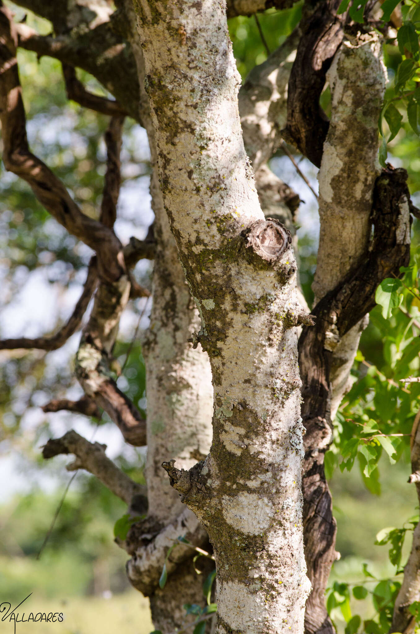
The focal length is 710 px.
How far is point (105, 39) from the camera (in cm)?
144.9
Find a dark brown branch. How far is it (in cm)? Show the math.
Position in the image: (111, 172)
Edges: (108, 226), (118, 116)
Span in pixels = sqrt((118 - 108)**2 + (226 - 116)**2) = 110 px
Actual span ~ 24.8 cm
Depth = focal length * actual span / span in pixels = 710 * 24.8 / 110 = 160.1 cm
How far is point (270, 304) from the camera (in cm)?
81.5
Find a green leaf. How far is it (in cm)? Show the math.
Position in the image: (387, 296)
Edges: (385, 318), (390, 278)
Span in pixels = sqrt((390 - 385)**2 + (318 - 278)**2) = 40 px
Actual span ~ 5.5 cm
Depth = focal length * actual span / span in pixels = 710 * 5.5 / 40 = 97.6 cm
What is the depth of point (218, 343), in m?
0.825
